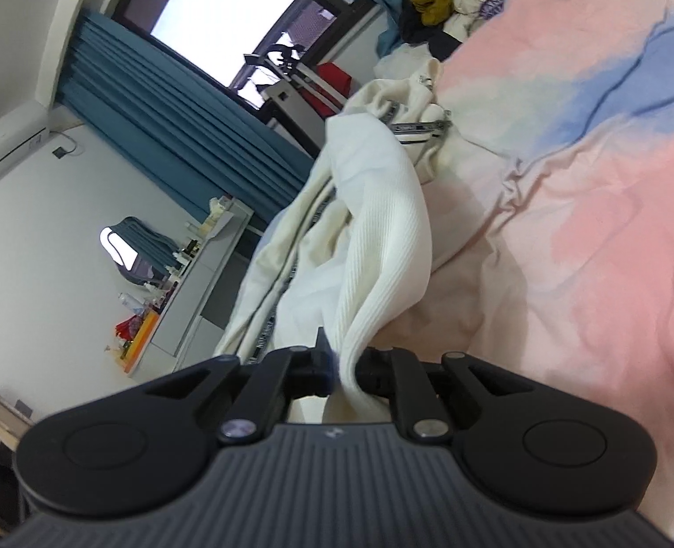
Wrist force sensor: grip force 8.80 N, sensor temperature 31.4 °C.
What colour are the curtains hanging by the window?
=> The curtains are blue.
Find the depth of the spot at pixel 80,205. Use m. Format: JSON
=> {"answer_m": 1.61}
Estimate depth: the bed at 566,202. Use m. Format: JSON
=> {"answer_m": 0.21}
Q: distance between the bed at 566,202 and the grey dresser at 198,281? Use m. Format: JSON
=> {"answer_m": 1.66}
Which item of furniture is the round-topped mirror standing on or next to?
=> The mirror is next to the white dressing table with drawers.
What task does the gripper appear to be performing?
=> Picking up or handling a garment.
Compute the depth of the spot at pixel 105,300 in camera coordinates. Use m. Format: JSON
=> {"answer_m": 1.54}
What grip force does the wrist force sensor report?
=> 8.80 N
